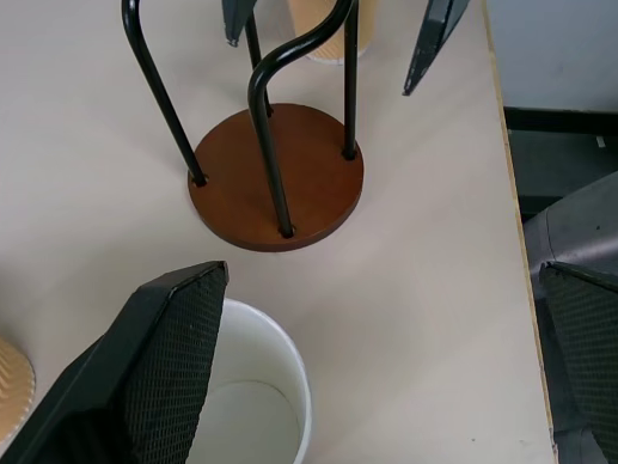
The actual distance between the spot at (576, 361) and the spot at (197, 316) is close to 7.2 centimetres.
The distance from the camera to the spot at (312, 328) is 24.5 centimetres.
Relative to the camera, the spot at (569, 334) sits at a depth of 8.9 centimetres.
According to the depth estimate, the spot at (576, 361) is 8.6 centimetres from the camera.
